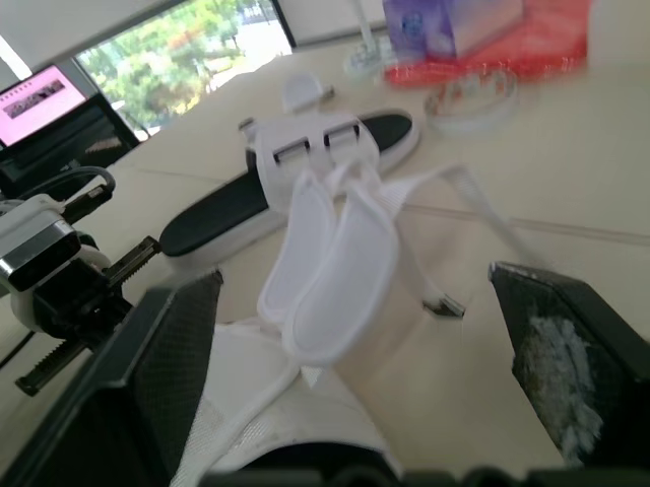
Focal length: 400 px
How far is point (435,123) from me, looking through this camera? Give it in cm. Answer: The estimated depth of point (435,123) from the camera is 38.0 cm.
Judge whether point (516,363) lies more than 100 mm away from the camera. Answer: No.
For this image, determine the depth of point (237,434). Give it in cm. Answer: The camera sees point (237,434) at a depth of 13.1 cm.
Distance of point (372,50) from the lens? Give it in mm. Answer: From the viewpoint of this photo, point (372,50) is 558 mm away.
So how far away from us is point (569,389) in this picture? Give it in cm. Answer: The depth of point (569,389) is 6.9 cm.
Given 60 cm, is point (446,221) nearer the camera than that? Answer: Yes.
